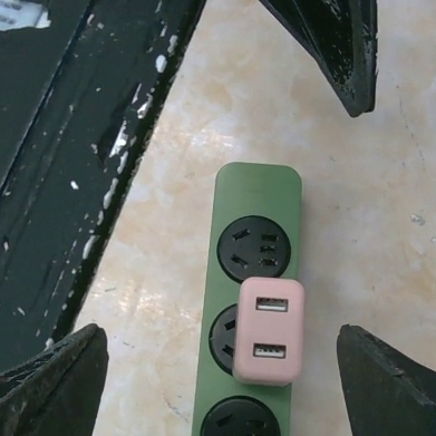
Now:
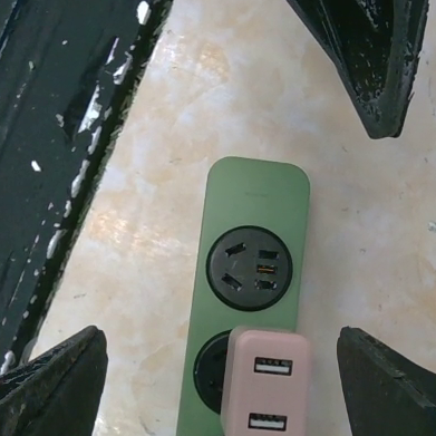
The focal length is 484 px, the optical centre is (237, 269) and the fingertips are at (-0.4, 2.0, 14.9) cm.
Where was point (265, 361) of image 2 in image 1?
[265, 301]
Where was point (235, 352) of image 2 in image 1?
[241, 297]
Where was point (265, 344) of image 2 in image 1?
[265, 286]
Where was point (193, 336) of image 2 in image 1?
[207, 312]
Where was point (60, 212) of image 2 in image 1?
[94, 221]
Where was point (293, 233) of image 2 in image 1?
[290, 220]
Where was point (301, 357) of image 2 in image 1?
[295, 296]
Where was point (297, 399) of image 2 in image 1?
[293, 331]
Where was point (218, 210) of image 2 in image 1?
[224, 204]
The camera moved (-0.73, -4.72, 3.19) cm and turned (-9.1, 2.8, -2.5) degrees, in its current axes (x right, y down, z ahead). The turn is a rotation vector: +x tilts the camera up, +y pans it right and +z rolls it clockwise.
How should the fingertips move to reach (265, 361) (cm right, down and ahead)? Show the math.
Same point in image 1: (265, 301)
Lens distortion: small
Corrected for the turn = (265, 301) rotated by (9.1, -2.8, 2.5) degrees = (242, 225)
Disparity in y = 225 - 361 = -136 px
Pixels from centre = 225 - 269 = -44 px
Depth = (focal length × move down - pixels from centre × move ahead) / disparity = (484 × (-4.72) - (-44) × 3.19) / (-136) = (-2284.48 - (-140.36)) / (-136) = -2144.12 / (-136) = 15.8 cm
Right of the camera = (x - centre x) × depth / focal length = (265 - 237) × 15.8 / 484 = 0.9 cm
Down from the camera = (y - centre y) × depth / focal length = (361 - 269) × 15.8 / 484 = 3.0 cm
Offset = (right, down, depth) - fingertips = (0.9, 3.0, 15.8) - (-0.4, 2.0, 14.9) = (1.3, 1.0, 0.9) cm
Between the fingers? maybe
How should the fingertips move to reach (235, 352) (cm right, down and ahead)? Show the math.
Same point in image 1: (241, 297)
Lens distortion: small
Corrected for the turn = (241, 297) rotated by (9.1, -2.8, 2.5) degrees = (218, 220)
Disparity in y = 220 - 352 = -132 px
Pixels from centre = 220 - 269 = -49 px
Depth = (focal length × move down - pixels from centre × move ahead) / disparity = (484 × (-4.72) - (-49) × 3.19) / (-132) = (-2284.48 - (-156.31)) / (-132) = -2128.17 / (-132) = 16.1 cm
Right of the camera = (x - centre x) × depth / focal length = (235 - 237) × 16.1 / 484 = -0.1 cm
Down from the camera = (y - centre y) × depth / focal length = (352 - 269) × 16.1 / 484 = 2.8 cm
Offset = (right, down, depth) - fingertips = (-0.1, 2.8, 16.1) - (-0.4, 2.0, 14.9) = (0.3, 0.8, 1.2) cm
Between the fingers? maybe
